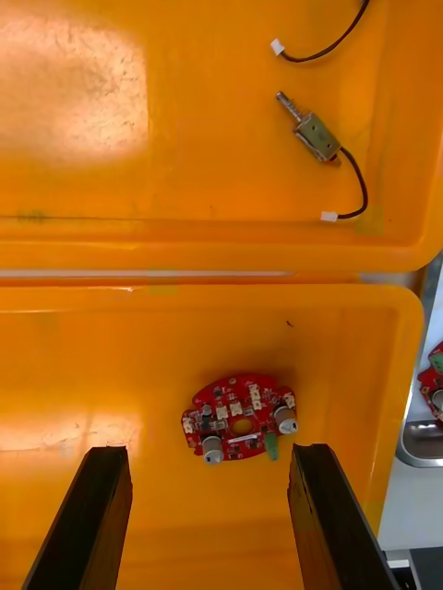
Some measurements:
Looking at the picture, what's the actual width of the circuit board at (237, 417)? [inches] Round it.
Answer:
Best guess: 3 inches.
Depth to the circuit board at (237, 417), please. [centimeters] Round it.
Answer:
About 28 centimeters.
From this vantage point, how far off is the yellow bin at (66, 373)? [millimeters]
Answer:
Maybe 268 millimeters.
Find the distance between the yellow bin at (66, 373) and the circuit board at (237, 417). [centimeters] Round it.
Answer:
Estimated: 13 centimeters.
